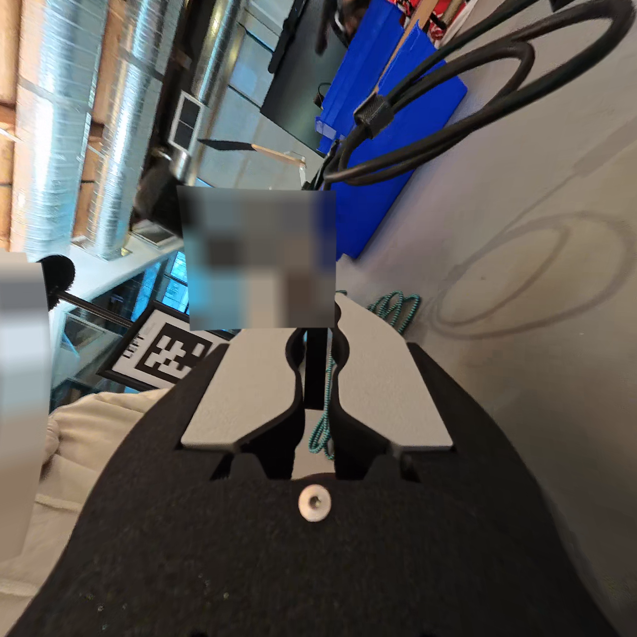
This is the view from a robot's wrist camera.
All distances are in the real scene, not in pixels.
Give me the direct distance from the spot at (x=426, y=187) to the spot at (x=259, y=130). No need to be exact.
526 centimetres

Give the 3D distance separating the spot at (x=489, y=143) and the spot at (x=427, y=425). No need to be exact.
28 centimetres

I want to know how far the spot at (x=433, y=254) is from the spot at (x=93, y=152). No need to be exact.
454 centimetres

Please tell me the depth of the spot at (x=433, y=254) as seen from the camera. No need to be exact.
24 centimetres

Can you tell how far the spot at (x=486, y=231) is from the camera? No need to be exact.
19 centimetres

